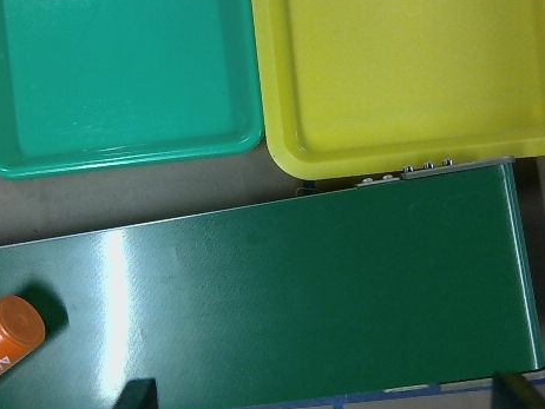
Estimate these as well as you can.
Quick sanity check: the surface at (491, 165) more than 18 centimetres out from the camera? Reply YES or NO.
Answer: YES
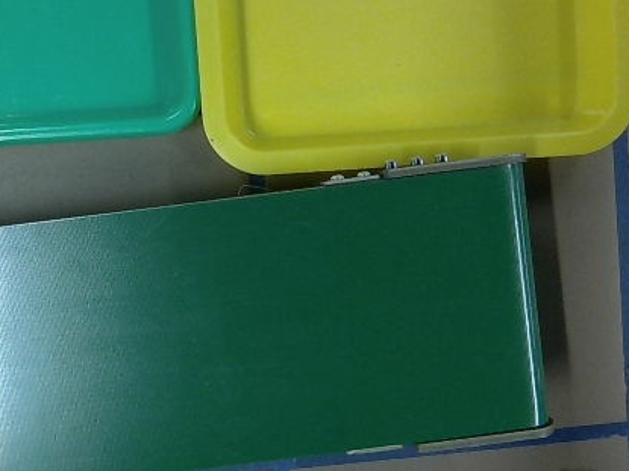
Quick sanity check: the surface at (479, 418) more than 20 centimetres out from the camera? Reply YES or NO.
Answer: YES
